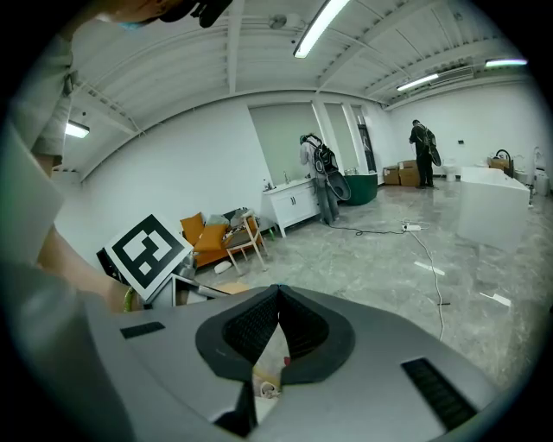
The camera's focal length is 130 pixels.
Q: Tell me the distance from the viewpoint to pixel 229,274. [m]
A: 1.55 metres
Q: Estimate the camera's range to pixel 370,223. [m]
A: 1.63 metres
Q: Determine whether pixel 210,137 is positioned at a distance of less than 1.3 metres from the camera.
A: no
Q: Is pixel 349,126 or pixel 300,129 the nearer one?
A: pixel 300,129
